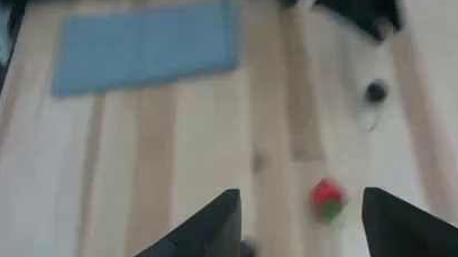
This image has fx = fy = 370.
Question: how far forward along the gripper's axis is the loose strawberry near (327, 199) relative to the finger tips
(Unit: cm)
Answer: 20.8

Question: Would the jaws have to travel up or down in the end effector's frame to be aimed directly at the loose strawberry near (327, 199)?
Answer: down

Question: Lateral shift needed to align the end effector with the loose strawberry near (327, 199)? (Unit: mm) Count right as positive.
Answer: 46

